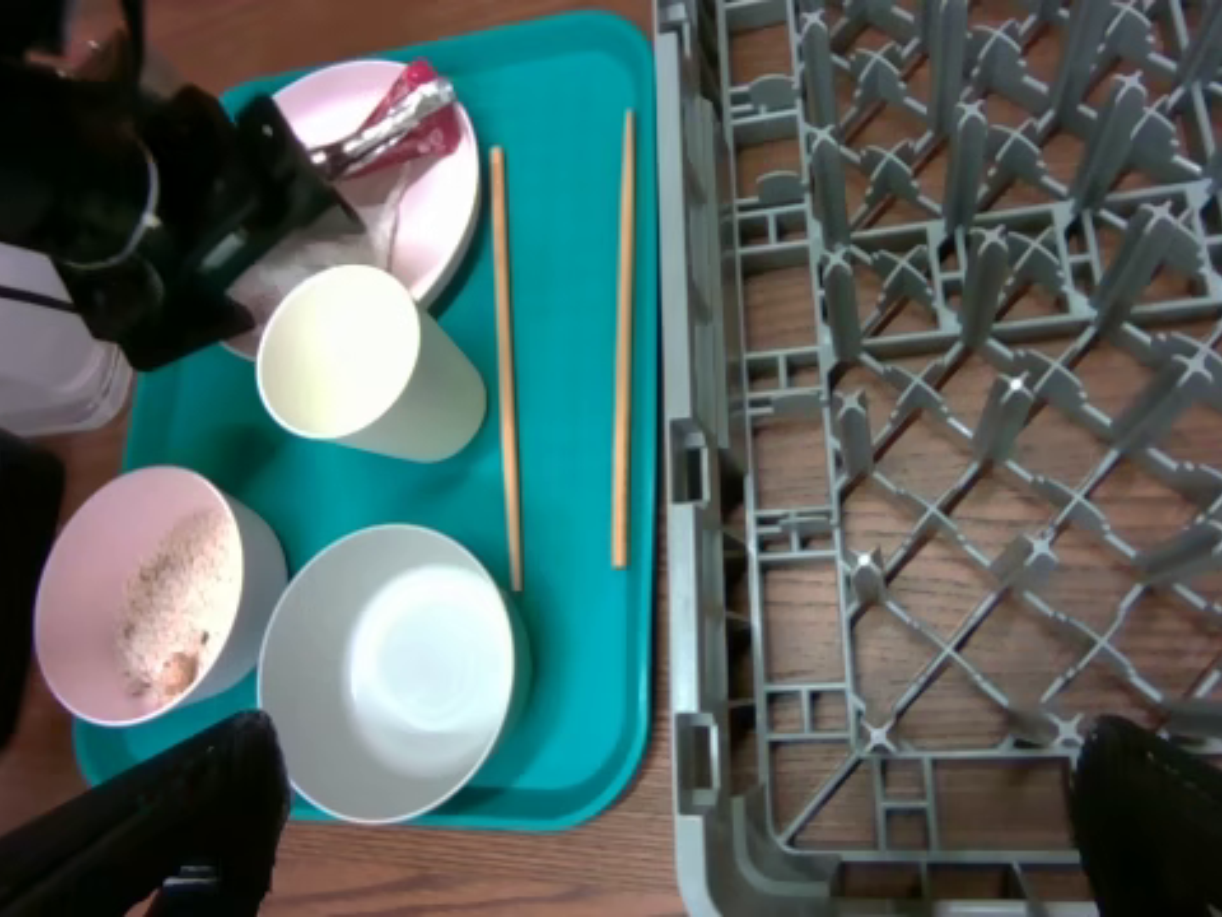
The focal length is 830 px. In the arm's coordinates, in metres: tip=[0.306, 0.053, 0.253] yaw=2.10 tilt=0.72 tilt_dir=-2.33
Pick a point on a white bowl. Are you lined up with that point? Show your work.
White bowl: pixel (395, 653)
Where the gripper would land if it went straight down: (823, 700)
Error right in the picture ≈ -0.197 m
Error up in the picture ≈ 0.017 m
Picture right, in the arm's axes = (cos(yaw), sin(yaw)) = (cos(2.10), sin(2.10)) = (-0.505, 0.863)
Picture up, in the arm's axes = (-sin(yaw), cos(yaw)) = (-0.863, -0.505)
Move = error right × picture right + error up × picture up = -0.197 × (-0.505, 0.863) + 0.017 × (-0.863, -0.505) = (0.085, -0.179) m
New position = tip + move = (0.306, 0.053) + (0.085, -0.179) = (0.391, -0.126) m
Length of the move = √(0.085² + (-0.179)²) = 0.198 m
Lined up (within 0.02 m)? 0.198 ≥ 0.02, so no
